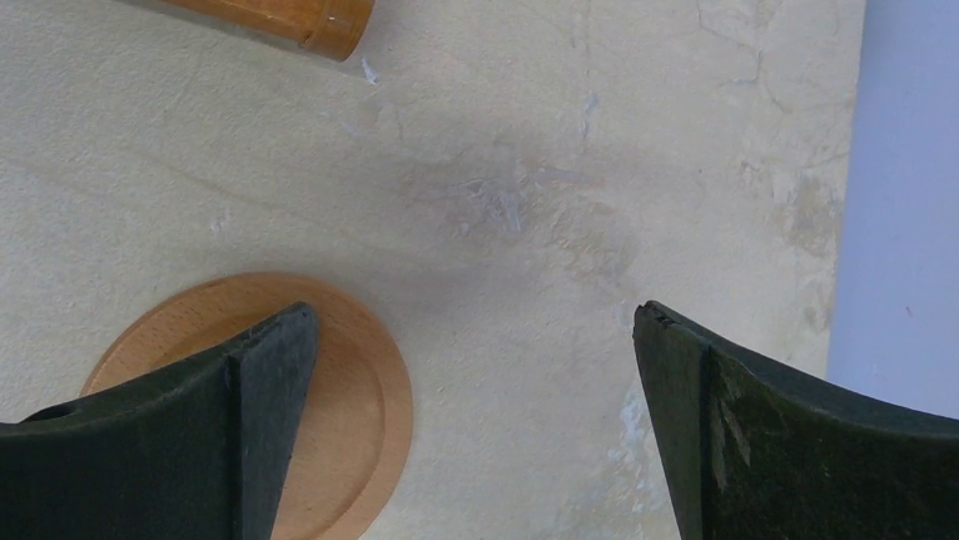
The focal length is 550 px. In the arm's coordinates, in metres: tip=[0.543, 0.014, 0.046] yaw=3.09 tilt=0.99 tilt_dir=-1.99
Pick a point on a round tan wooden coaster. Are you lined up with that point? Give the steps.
Round tan wooden coaster: at (353, 436)
Spot straight below the gripper: (423, 303)
Offset right in the picture ≈ -0.025 m
Offset up in the picture ≈ -0.038 m
Picture right, in the arm's axes = (cos(yaw), sin(yaw)) = (cos(3.09), sin(3.09)) = (-0.999, 0.052)
Picture up, in the arm's axes = (-sin(yaw), cos(yaw)) = (-0.052, -0.999)
Move = offset right · picture right + offset up · picture up = -0.025 · (-0.999, 0.052) + (-0.038) · (-0.052, -0.999) = (0.027, 0.037) m
Target = tip + move = (0.543, 0.014) + (0.027, 0.037) = (0.570, 0.051) m
Length of the move = √(0.027² + 0.037²) = 0.046 m
Lined up (within 0.02 m)? 0.046 ≥ 0.02, so no
